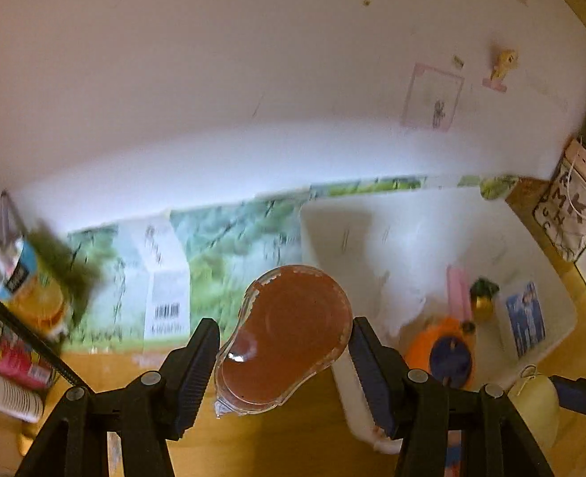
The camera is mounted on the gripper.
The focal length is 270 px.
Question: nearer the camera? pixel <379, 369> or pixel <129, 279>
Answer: pixel <379, 369>

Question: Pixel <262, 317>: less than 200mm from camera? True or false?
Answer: True

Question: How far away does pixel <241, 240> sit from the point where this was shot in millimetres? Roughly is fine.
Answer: 317

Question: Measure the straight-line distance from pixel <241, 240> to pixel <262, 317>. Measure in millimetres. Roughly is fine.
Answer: 220

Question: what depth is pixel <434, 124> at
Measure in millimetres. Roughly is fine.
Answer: 252

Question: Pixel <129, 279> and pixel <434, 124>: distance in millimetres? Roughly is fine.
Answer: 413

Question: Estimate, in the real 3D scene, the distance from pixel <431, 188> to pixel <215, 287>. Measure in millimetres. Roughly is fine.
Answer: 295

